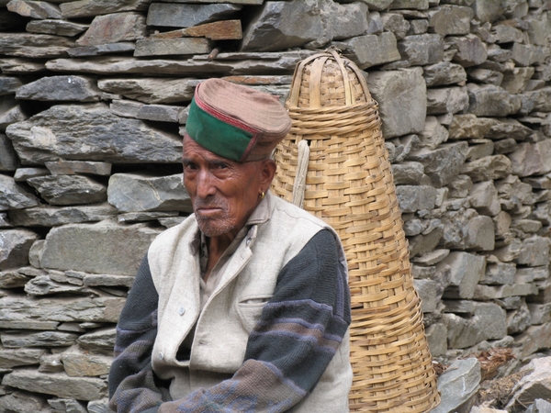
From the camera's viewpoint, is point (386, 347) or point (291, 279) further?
point (386, 347)

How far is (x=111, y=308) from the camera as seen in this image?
7059 millimetres

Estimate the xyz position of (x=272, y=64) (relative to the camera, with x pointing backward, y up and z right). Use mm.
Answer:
(-6594, 601, -14)

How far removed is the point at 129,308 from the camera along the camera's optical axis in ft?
14.1

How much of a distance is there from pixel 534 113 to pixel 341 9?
3.95 meters

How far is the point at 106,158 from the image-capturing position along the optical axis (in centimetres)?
695

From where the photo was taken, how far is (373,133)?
209 inches

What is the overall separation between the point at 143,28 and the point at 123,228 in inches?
35.1

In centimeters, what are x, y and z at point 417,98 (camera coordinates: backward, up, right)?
(-835, 58, 76)

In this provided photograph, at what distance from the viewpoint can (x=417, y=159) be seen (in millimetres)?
8539

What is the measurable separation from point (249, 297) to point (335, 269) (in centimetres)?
23

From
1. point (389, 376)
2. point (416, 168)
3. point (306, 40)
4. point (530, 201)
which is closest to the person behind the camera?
point (389, 376)

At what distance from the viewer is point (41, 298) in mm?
7234

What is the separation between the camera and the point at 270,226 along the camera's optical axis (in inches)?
160

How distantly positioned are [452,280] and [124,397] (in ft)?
17.7

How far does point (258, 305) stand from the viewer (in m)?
3.87

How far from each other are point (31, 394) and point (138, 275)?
10.6 ft

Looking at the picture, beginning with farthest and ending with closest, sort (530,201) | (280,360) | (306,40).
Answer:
1. (530,201)
2. (306,40)
3. (280,360)

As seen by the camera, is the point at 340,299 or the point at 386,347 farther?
the point at 386,347

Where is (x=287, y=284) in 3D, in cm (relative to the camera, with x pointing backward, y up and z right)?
(-382, -19, 3)

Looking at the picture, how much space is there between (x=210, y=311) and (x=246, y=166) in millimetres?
385

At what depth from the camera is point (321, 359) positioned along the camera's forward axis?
151 inches
